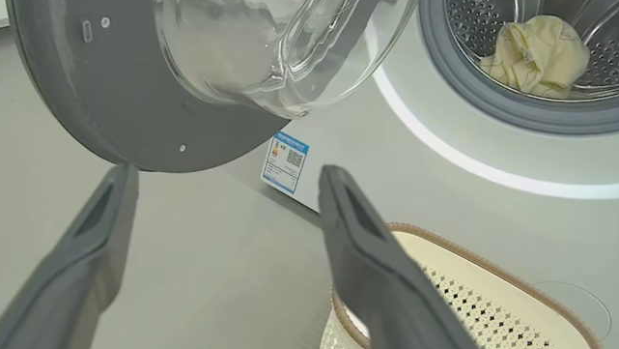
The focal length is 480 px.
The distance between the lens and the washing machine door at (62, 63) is 267 millimeters.
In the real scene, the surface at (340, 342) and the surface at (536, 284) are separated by 302 millimeters, point to point.
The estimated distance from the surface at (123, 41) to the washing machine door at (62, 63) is 45 millimeters.
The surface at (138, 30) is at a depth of 300 millimeters.
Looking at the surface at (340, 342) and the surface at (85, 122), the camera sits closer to the surface at (85, 122).
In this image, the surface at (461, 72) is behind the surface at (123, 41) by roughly 318 millimeters.
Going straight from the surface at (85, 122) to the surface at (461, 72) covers 467 millimeters.
